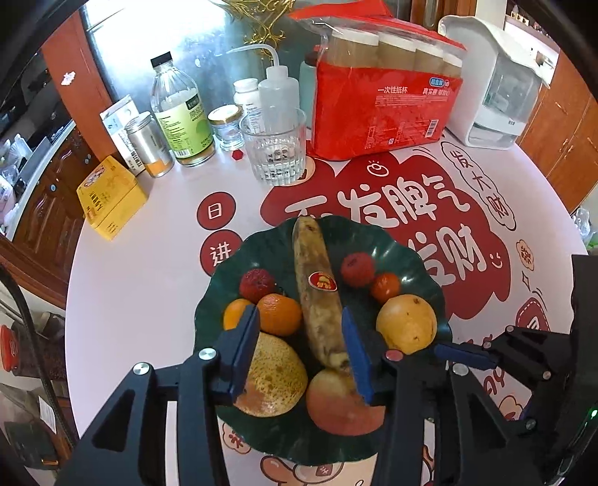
Query: If the green-label bottle at column 181, row 116 were pushed to the right in the image, would it end up nearer the photo's centre?
Result: yes
Query: Is pulling the green-label bottle at column 181, row 116 to the right in the photo a way to move it away from the squeeze bottle at column 279, row 90?
Result: no
